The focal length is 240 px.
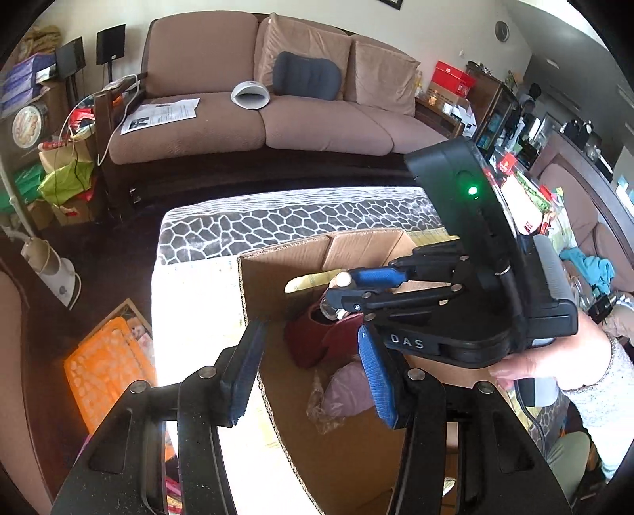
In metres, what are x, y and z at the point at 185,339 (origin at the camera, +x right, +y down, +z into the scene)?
(-0.160, 0.100, 0.269)

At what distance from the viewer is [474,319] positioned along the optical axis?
10.4 cm

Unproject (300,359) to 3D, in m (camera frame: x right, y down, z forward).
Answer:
(-0.013, 0.115, 0.271)

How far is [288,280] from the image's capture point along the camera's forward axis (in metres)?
0.25

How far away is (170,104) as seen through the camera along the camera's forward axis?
2.443 ft

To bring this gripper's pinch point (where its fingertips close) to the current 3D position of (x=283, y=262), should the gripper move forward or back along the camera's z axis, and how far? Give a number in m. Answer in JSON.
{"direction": "forward", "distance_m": 0.089}

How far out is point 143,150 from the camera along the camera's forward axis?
0.63m

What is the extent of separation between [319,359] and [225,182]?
89.5cm

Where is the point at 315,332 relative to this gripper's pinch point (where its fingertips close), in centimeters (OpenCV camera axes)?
(0.4, 3.8, 11.1)

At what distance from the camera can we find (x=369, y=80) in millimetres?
1197

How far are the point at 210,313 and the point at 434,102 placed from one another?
2.21 metres

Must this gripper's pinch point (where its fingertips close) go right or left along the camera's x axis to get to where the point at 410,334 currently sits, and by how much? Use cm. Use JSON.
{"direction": "right", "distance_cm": 5.3}

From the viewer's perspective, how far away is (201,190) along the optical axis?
37.51 inches

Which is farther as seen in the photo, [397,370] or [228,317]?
[228,317]

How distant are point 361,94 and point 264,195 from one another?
4.163ft

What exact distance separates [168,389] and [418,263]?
0.612 ft

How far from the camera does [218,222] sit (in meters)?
0.41

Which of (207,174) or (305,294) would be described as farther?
(207,174)

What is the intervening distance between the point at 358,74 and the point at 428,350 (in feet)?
5.33

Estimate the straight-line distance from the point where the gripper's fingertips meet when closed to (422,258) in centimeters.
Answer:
11.2

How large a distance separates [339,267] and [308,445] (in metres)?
0.21

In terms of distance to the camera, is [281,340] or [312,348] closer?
[312,348]

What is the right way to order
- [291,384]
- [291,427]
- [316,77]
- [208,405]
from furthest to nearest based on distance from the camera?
[316,77] > [291,384] > [291,427] > [208,405]

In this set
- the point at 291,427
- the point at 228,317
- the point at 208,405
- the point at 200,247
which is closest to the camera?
the point at 208,405

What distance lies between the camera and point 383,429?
0.24m

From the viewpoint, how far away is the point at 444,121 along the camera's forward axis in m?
1.34

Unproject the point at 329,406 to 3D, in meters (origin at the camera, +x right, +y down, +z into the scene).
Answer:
(0.020, 0.167, 0.245)
